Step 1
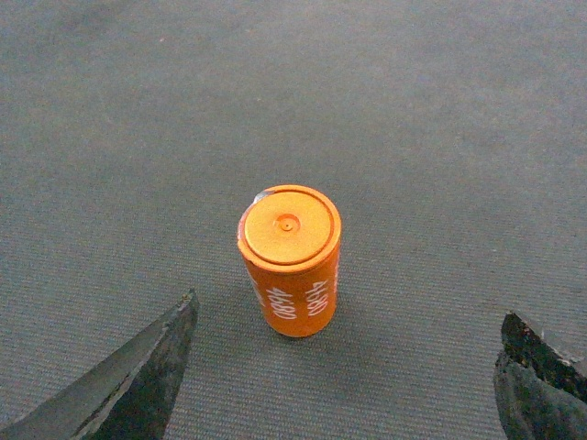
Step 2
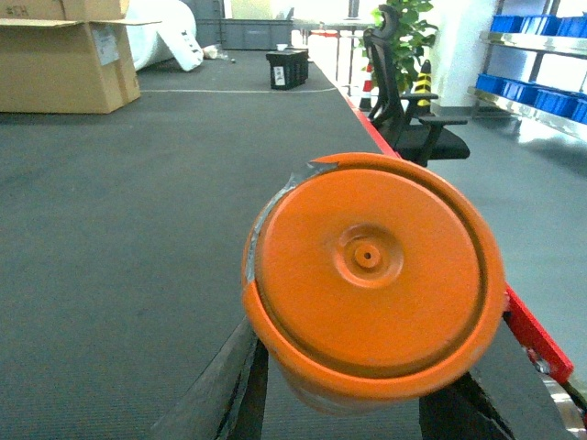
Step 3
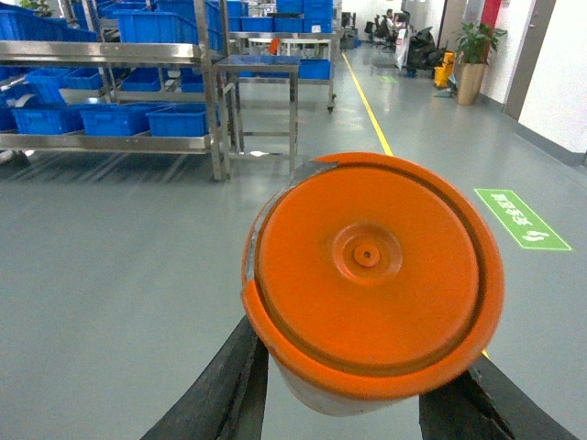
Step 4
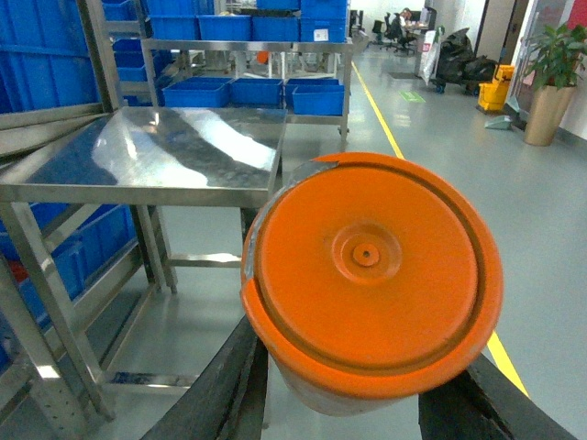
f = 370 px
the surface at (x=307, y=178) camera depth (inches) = 3
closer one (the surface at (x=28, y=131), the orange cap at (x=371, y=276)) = orange cap at (x=371, y=276)
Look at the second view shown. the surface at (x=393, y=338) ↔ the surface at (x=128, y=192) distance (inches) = 27
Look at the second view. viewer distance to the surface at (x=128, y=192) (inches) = 26
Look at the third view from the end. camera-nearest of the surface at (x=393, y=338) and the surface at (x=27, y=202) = surface at (x=393, y=338)
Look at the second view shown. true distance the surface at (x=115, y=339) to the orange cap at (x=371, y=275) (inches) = 15
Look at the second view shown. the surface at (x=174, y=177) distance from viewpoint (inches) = 28
